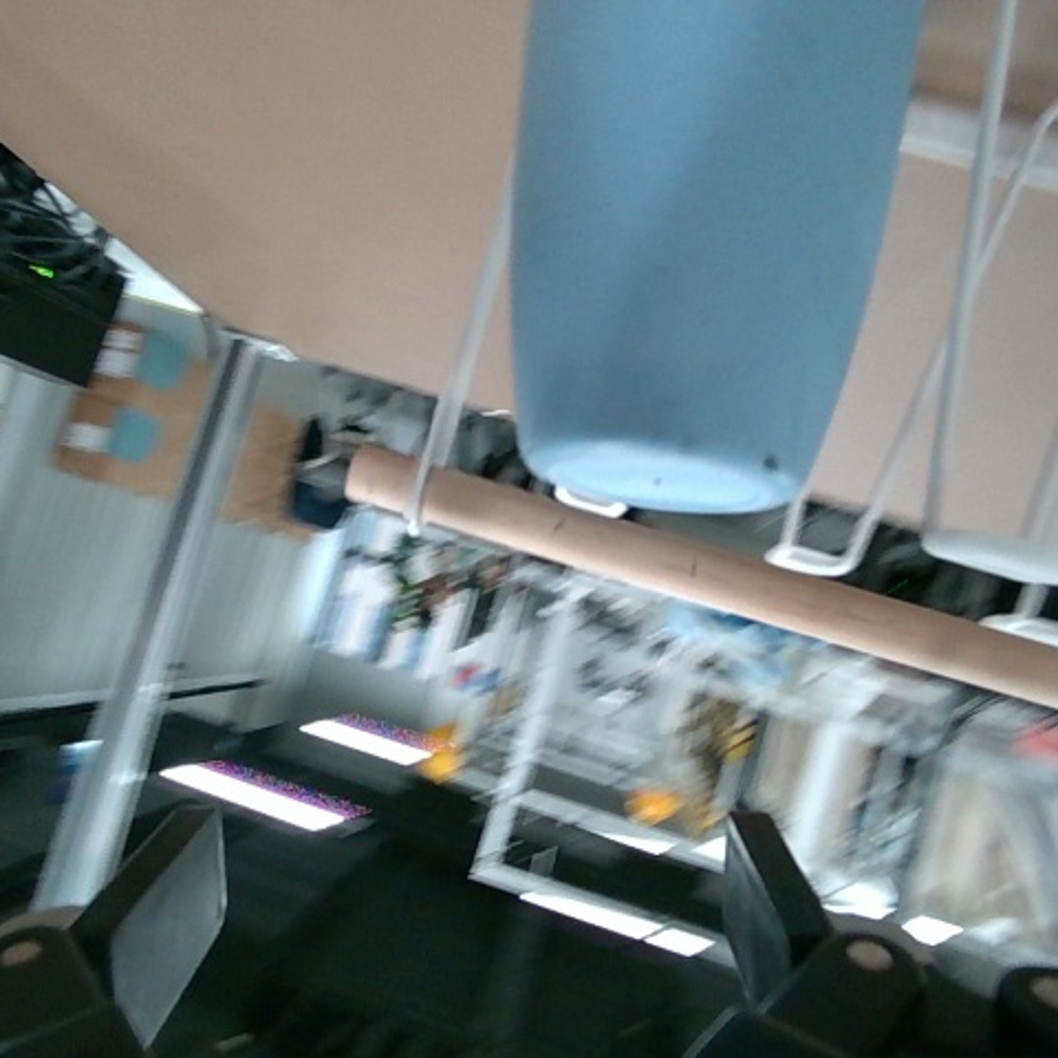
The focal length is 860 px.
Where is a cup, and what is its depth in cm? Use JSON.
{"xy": [697, 243], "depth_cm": 12.8}
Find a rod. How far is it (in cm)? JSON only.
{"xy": [827, 613], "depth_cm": 19.0}
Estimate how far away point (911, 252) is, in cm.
36.6
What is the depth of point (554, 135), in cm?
14.2
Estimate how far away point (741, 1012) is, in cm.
8.8
